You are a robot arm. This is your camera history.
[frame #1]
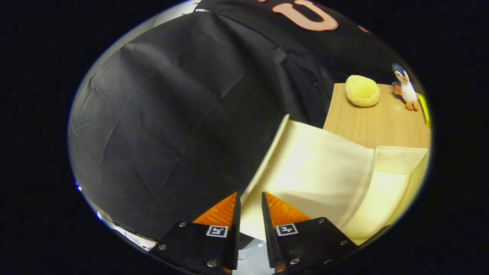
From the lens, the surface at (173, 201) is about 18 inches away.
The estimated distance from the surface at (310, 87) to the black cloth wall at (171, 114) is 36 inches.
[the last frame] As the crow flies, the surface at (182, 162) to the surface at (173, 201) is 9 inches.
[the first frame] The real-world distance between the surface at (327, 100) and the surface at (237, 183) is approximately 40 inches.
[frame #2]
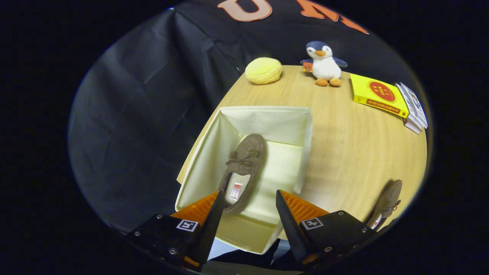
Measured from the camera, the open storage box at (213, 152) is 11 inches away.
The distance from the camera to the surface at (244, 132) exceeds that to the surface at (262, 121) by 3 inches.
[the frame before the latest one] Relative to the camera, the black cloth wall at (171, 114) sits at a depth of 17 inches.
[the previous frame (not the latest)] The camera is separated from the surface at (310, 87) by 31 inches.
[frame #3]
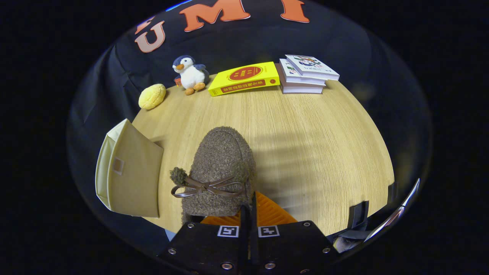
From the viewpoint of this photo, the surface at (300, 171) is 10 inches away.
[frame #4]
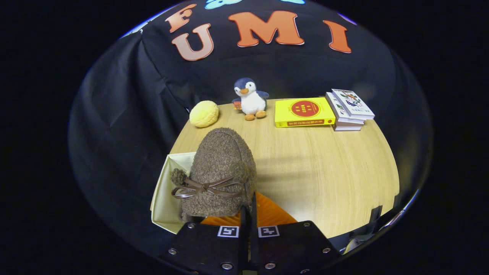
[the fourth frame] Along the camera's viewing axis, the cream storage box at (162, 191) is 11 inches out.
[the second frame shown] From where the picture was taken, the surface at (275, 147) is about 13 inches away.
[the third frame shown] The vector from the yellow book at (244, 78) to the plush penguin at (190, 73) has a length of 10 inches.
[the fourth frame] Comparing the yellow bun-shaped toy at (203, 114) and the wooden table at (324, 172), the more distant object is the yellow bun-shaped toy.
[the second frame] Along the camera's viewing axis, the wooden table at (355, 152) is 10 inches out.
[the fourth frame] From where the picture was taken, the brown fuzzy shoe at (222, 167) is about 5 inches away.
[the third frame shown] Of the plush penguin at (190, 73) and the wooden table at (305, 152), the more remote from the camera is the plush penguin.
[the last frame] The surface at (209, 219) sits 3 inches from the camera.
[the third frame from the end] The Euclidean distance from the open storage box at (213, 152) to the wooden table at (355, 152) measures 15 inches.
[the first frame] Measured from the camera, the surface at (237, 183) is 27 inches away.
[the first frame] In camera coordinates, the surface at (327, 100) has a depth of 34 inches.
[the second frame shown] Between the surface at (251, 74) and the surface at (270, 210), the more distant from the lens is the surface at (251, 74).
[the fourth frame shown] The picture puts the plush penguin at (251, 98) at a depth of 22 inches.
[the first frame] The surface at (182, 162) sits 19 inches from the camera.
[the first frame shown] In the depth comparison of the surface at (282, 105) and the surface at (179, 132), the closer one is the surface at (179, 132).
